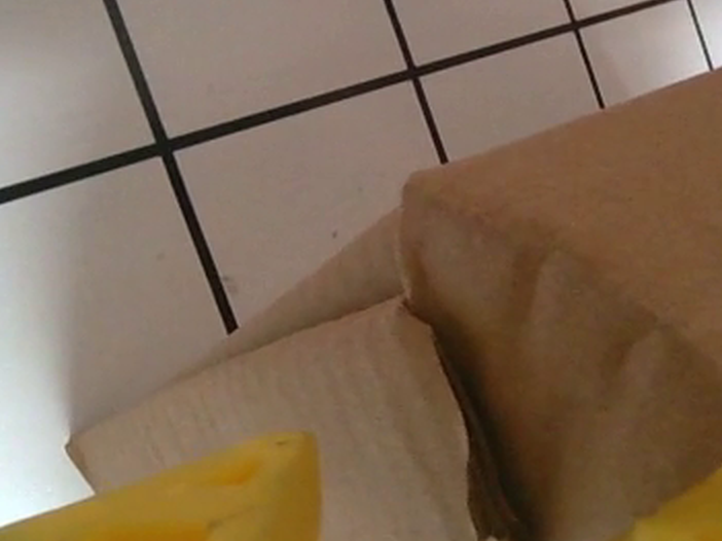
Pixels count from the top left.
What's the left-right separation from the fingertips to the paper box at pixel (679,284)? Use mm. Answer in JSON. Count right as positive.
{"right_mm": 22}
